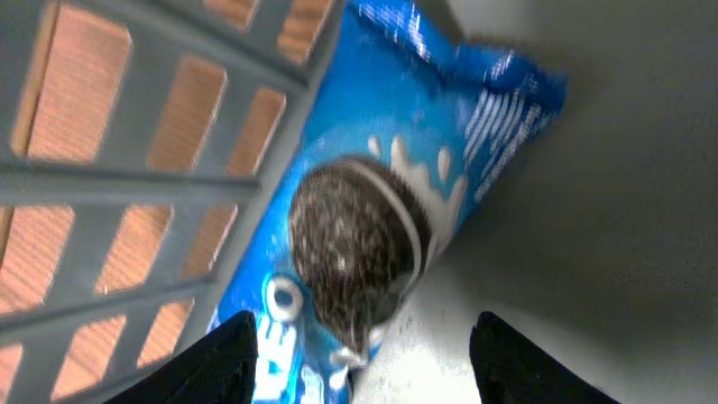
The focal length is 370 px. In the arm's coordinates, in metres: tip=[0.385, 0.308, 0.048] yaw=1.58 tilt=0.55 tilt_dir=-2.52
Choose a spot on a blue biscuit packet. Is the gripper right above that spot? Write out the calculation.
Blue biscuit packet: at (432, 107)
Spot straight below the gripper: (360, 328)
Error right in the picture ≈ 0.019 m
Error up in the picture ≈ 0.058 m
Picture right, in the arm's axes = (cos(yaw), sin(yaw)) = (cos(1.58), sin(1.58)) = (-0.009, 1.000)
Picture up, in the arm's axes = (-sin(yaw), cos(yaw)) = (-1.000, -0.009)
Move = error right × picture right + error up × picture up = 0.019 × (-0.009, 1.000) + 0.058 × (-1.000, -0.009) = (-0.058, 0.018) m
Target = tip + move = (0.385, 0.308) + (-0.058, 0.018) = (0.327, 0.326) m
Length of the move = √((-0.058)² + 0.018²) = 0.061 m
Lined up (within 0.02 m)? 0.061 ≥ 0.02, so no
